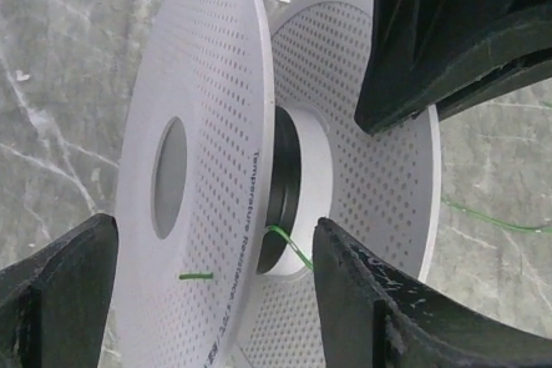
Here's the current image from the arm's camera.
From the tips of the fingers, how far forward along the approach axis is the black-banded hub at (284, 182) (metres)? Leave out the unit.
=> 0.052
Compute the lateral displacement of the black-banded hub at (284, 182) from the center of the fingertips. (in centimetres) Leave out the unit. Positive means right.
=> 2.6
